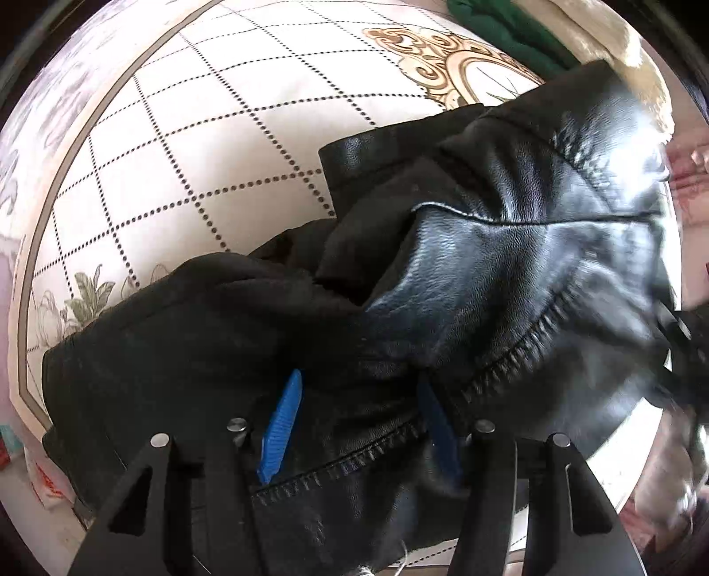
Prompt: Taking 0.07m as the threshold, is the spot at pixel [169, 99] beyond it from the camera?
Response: Yes.

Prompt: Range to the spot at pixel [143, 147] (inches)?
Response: 6.0in.

